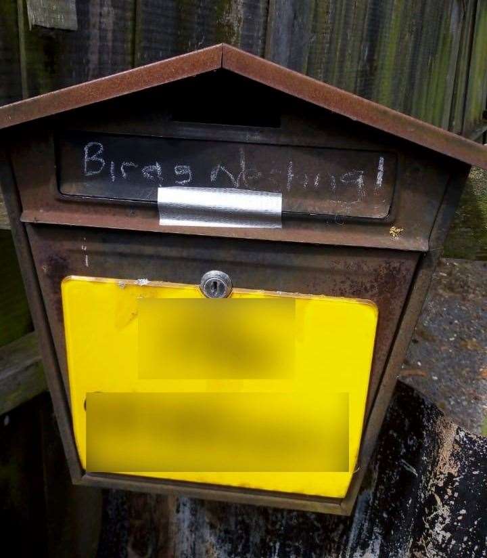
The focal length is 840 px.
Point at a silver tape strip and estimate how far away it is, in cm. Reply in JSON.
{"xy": [218, 208], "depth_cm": 56.7}
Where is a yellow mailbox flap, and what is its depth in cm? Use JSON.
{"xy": [218, 382], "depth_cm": 61.1}
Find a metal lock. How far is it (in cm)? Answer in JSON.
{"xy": [216, 285], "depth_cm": 58.5}
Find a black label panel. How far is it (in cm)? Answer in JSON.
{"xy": [228, 170], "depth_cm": 55.9}
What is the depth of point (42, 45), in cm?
67.6
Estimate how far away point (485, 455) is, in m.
0.685
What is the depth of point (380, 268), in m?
0.577
